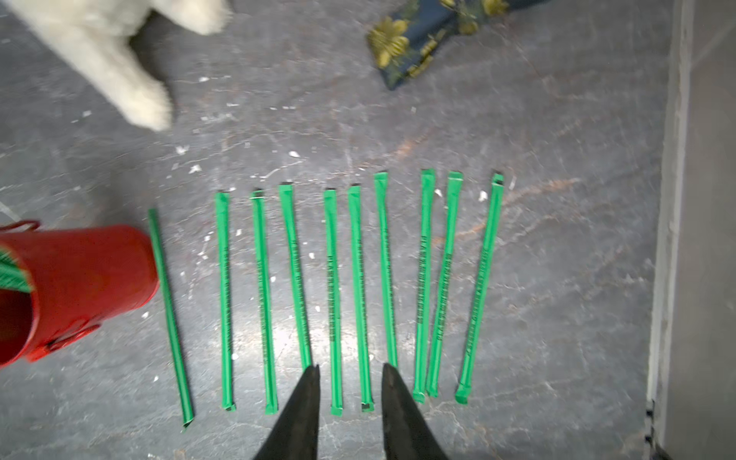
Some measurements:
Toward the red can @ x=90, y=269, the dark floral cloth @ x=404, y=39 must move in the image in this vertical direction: down.
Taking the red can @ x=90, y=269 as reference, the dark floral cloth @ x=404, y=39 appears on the right side in the photo.
